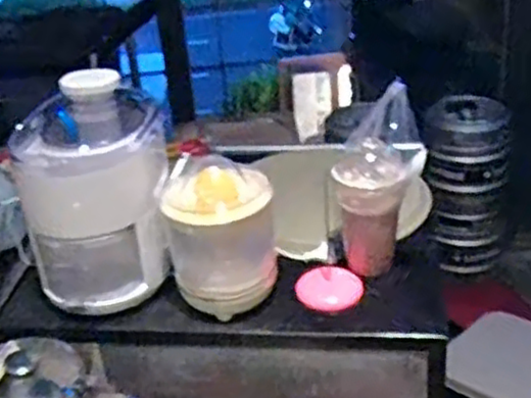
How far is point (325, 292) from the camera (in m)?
0.959
